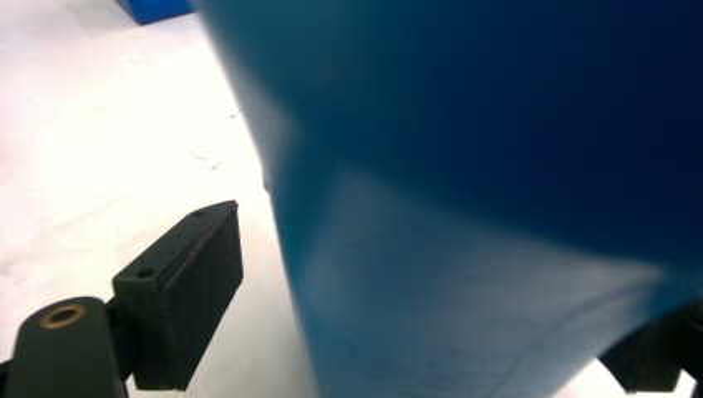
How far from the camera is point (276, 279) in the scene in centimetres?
17.7

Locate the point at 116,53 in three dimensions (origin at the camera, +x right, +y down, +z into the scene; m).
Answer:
(-0.205, -0.126, 0.312)

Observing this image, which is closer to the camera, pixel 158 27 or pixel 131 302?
pixel 131 302

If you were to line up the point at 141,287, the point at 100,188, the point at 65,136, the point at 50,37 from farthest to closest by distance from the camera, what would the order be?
the point at 50,37, the point at 65,136, the point at 100,188, the point at 141,287

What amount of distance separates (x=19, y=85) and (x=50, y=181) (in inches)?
4.98

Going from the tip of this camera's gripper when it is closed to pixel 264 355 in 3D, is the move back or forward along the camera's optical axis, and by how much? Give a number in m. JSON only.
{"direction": "forward", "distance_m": 0.042}

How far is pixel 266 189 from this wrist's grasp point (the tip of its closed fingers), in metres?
0.120

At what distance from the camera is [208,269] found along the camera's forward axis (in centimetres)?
7.8

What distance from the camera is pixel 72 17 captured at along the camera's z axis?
0.357 meters

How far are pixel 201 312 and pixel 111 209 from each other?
165 mm

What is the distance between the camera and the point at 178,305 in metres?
0.066

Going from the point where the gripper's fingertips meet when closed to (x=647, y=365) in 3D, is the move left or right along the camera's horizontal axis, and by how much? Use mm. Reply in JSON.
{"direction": "right", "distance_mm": 50}

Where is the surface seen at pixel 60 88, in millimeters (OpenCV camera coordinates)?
(-224, -85, 276)

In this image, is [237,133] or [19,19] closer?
[237,133]

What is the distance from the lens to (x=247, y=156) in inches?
9.19

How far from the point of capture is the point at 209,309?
0.260ft

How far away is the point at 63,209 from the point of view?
0.201m

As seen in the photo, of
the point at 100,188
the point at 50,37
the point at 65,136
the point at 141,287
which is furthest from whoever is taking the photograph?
the point at 50,37

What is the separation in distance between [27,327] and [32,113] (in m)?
0.277

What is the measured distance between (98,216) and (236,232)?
153 mm

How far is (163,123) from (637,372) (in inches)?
10.86

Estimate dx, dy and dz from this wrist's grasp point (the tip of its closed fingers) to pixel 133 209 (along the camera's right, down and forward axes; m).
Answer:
(-0.132, 0.000, 0.091)

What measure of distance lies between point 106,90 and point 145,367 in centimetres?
28.3

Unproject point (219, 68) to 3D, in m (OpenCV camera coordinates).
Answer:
(-0.110, -0.109, 0.301)

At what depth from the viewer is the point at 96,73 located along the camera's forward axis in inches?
11.46

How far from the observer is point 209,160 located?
0.755 ft
